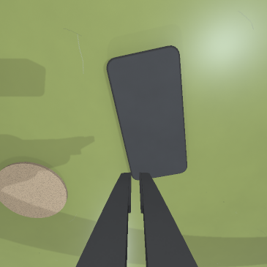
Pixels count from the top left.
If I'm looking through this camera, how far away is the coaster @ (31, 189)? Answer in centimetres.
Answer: 22.1
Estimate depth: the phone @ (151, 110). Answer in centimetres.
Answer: 17.9
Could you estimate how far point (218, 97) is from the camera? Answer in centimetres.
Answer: 18.6
